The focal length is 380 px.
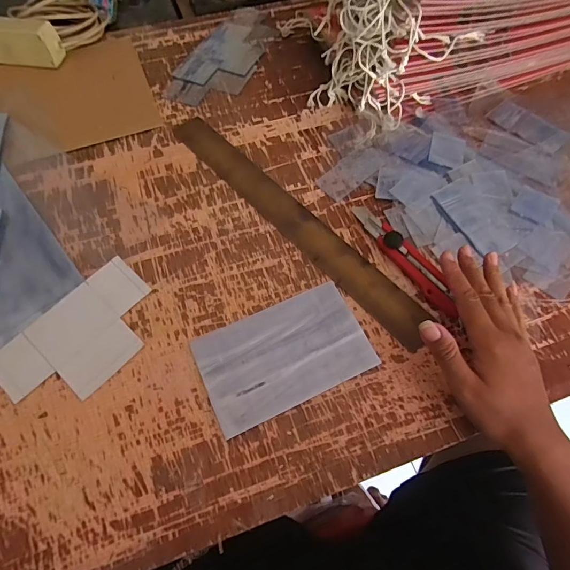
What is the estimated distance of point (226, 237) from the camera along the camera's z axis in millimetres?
467

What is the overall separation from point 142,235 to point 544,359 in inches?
18.52

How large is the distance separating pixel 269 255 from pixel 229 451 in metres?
0.216

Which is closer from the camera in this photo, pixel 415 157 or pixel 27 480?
pixel 27 480

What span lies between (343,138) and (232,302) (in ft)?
0.963

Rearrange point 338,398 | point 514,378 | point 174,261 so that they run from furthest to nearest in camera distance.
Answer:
1. point 174,261
2. point 338,398
3. point 514,378

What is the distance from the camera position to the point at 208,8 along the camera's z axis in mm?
714

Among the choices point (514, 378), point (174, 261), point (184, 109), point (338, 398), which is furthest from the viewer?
point (184, 109)

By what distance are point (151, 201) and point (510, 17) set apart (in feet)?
1.733

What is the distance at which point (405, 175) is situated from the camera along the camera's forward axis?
0.492 metres

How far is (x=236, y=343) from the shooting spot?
1.321ft

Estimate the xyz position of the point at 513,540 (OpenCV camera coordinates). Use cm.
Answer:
(29.3, 32.7, 48.9)

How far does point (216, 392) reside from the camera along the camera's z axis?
1.246ft

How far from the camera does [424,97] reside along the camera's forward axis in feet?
1.834

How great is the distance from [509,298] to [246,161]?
0.361 m

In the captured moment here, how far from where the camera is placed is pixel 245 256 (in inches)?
17.85

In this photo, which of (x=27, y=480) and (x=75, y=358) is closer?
(x=27, y=480)

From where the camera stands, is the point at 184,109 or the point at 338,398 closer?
the point at 338,398

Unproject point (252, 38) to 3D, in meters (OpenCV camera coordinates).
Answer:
(-0.056, -0.427, 0.660)

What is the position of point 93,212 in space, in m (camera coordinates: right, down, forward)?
(-0.243, -0.093, 0.483)

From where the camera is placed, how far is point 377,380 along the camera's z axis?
0.390 metres

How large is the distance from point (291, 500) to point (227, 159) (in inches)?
16.43

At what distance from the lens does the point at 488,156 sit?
51.0 centimetres
